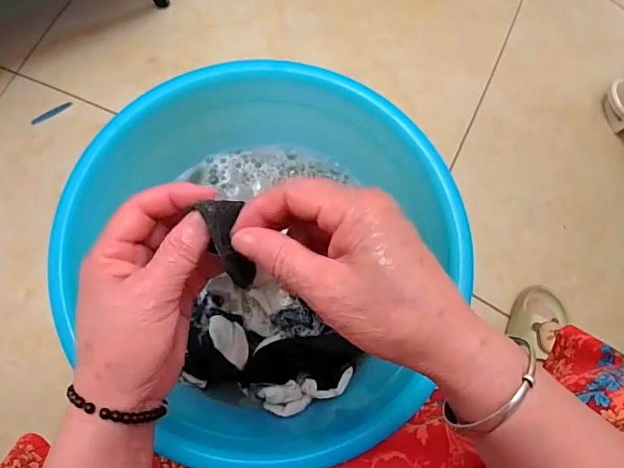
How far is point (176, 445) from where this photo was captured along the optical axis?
1.255ft

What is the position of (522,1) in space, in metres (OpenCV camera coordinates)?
(0.435, -0.487, 0.888)

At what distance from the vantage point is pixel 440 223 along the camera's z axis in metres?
0.433

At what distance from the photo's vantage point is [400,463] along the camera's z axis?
1.191 feet

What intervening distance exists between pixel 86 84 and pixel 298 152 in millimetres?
517

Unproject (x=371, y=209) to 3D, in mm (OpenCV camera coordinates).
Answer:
(27, -11, 228)

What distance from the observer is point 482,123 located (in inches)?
32.29

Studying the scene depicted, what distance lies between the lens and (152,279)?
235 millimetres

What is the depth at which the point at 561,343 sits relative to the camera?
16.99 inches

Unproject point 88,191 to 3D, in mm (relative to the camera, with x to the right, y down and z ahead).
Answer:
(-205, -44, 434)

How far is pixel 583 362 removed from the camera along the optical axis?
391 mm

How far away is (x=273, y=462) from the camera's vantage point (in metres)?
0.374

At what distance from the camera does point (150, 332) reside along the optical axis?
0.230m
